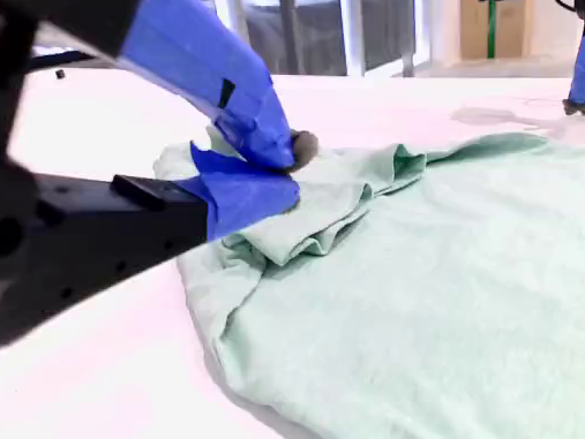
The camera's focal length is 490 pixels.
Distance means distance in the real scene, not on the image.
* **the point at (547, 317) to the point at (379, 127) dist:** 20.7cm
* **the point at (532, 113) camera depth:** 29.2cm
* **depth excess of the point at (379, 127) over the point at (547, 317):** 18.3cm
